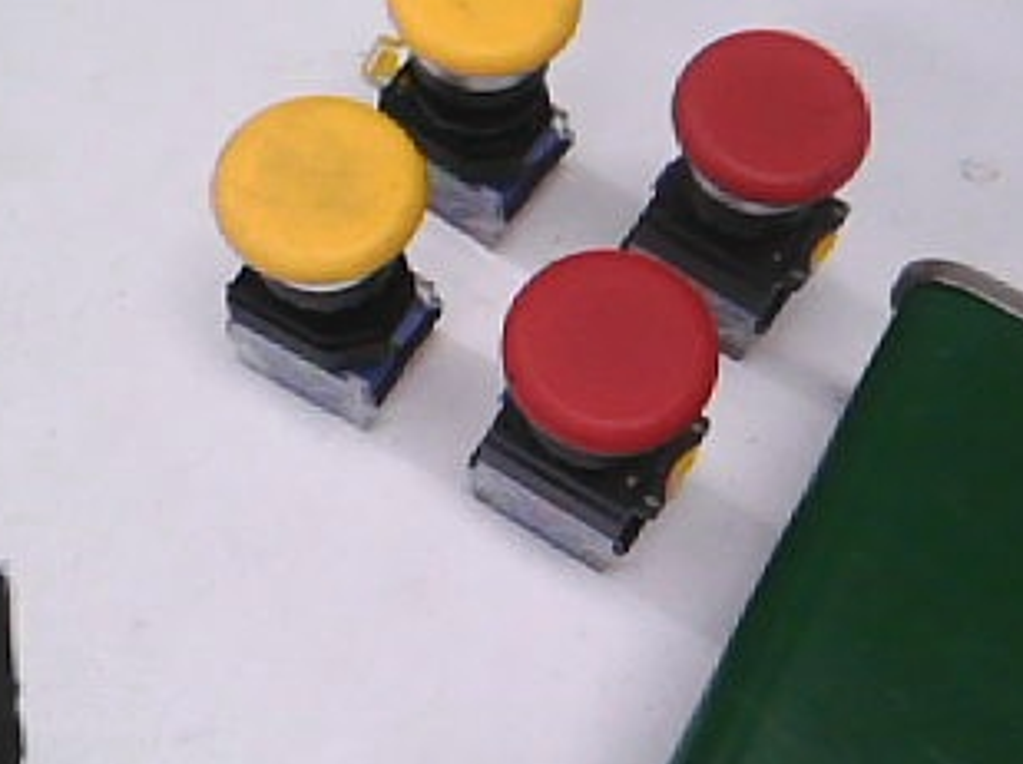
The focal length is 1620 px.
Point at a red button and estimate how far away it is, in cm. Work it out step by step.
Location: (610, 335)
Opposite edges: (504, 353), (716, 353)
Apparent size = 716 − 504 = 212 px
Actual size ≈ 3.7 cm
Distance from the camera = focal length × actual size / apparent size = 1620 × 3.7 / 212 = 28.3 cm
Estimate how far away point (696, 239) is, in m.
0.33
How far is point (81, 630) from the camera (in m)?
0.32
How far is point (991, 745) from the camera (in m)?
0.26
